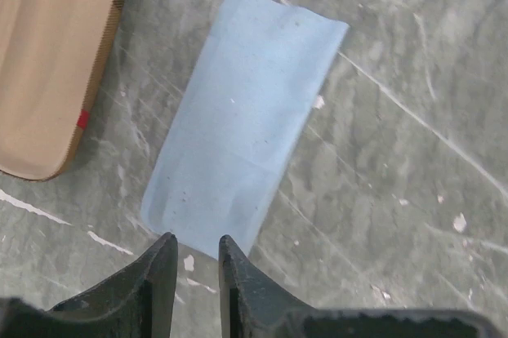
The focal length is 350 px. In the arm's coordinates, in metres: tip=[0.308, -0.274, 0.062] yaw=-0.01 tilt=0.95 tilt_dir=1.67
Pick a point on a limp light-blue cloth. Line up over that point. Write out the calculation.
Limp light-blue cloth: pixel (271, 46)
Going straight down, the gripper lands at: (213, 234)
Gap right in the image ≈ 0.032 m
Gap up in the image ≈ 0.102 m
Image right, in the arm's axes = (cos(yaw), sin(yaw)) = (cos(-0.01), sin(-0.01)) = (1.000, -0.010)
Image up, in the arm's axes = (-sin(yaw), cos(yaw)) = (0.010, 1.000)
Move = gap right · image right + gap up · image up = 0.032 · (1.000, -0.010) + 0.102 · (0.010, 1.000) = (0.033, 0.102) m
New position = tip + move = (0.308, -0.274) + (0.033, 0.102) = (0.341, -0.172) m
Length of the move = √(0.033² + 0.102²) = 0.107 m
Already lined up (within 0.02 m)? 0.107 ≥ 0.02, so no
